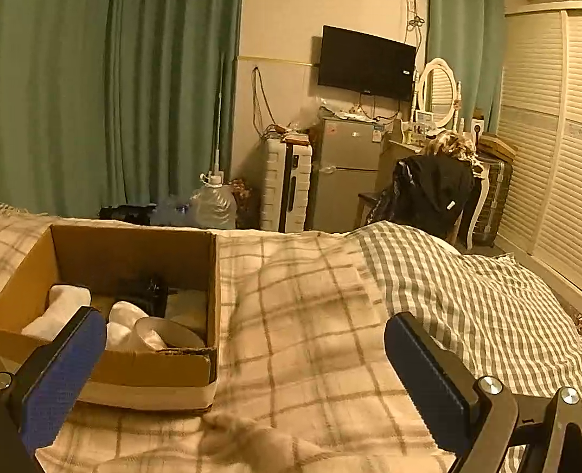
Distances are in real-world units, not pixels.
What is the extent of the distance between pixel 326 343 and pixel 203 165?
2193 millimetres

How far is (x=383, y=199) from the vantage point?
1.486m

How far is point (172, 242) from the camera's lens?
1.278ft

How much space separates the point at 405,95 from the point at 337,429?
2.494 metres

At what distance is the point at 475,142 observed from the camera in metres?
2.420

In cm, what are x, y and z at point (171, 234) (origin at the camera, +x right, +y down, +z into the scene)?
(-14.3, -0.1, 38.4)

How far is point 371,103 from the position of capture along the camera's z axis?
2.279 metres

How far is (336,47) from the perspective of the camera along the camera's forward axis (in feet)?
6.678

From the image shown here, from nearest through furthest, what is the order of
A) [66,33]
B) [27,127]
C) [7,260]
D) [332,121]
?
[7,260] → [27,127] → [66,33] → [332,121]

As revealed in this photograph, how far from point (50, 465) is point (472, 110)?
3021 millimetres

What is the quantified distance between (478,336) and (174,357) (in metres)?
0.361

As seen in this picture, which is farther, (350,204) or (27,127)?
(350,204)

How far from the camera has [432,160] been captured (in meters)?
1.383

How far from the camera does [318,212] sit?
2.131 m

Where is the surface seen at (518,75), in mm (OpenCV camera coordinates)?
(1970, -1271, 2086)

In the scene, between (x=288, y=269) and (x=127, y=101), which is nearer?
(x=288, y=269)

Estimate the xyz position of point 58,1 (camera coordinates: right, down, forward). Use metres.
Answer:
(-1.114, -1.160, 1.039)

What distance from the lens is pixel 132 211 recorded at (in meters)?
2.208

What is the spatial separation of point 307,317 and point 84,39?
81.12 inches

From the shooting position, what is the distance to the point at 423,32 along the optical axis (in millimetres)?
2132

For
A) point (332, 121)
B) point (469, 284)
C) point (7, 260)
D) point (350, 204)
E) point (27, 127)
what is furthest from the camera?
point (350, 204)

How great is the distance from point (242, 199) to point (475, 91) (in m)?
2.095

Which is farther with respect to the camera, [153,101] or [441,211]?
[153,101]
